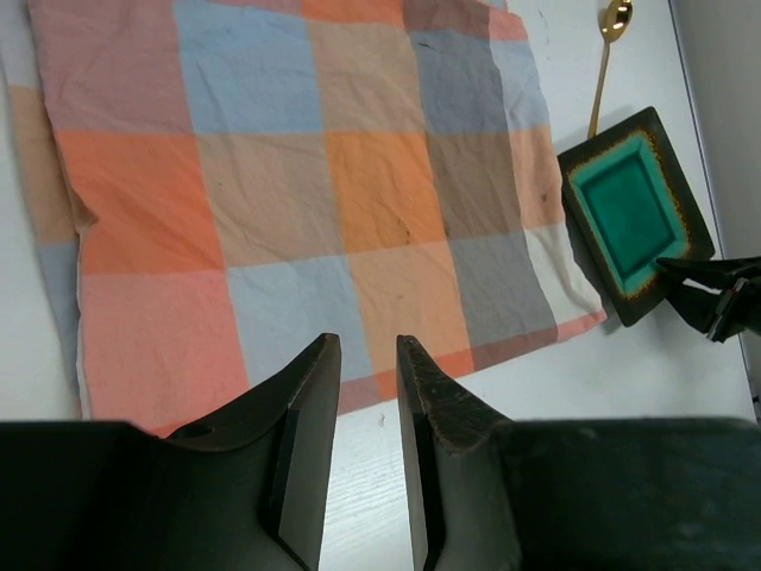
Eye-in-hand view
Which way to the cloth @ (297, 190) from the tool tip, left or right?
left
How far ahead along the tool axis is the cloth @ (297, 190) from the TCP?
22.0 cm
